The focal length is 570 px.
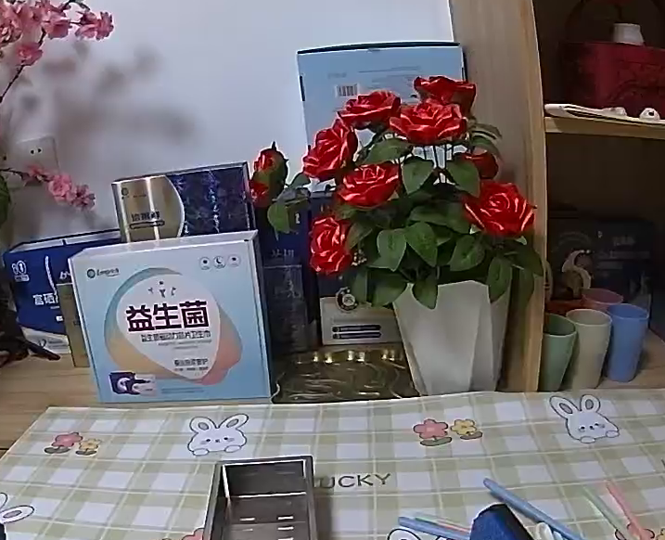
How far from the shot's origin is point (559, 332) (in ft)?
2.502

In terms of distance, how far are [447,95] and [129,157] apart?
62.9 centimetres

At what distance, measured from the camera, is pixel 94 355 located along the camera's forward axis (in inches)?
31.35

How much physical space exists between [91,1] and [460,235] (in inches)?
32.15

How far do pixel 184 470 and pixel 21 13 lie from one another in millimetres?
669

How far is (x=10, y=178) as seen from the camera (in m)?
0.989

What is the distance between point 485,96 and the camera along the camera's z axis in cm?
79.9

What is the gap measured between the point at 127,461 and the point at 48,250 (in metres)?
0.526

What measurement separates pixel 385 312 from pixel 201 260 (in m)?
0.349

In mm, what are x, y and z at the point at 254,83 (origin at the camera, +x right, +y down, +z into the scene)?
(-129, -336, 981)

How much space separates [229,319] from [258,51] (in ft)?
1.629

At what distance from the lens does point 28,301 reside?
98.7 cm

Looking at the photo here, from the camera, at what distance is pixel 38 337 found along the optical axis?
3.302ft

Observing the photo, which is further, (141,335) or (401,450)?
(141,335)

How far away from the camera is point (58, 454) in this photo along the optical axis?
619 millimetres

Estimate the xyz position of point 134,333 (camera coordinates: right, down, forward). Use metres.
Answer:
(-0.285, 0.089, 0.787)

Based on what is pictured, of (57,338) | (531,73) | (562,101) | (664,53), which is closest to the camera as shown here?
(531,73)

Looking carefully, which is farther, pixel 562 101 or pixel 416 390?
pixel 562 101

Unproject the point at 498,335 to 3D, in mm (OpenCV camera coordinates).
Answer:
(219, 80, 725)

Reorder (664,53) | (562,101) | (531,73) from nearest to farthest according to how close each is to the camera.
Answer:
1. (531,73)
2. (664,53)
3. (562,101)

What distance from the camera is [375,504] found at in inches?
20.63

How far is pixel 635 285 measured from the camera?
3.143ft
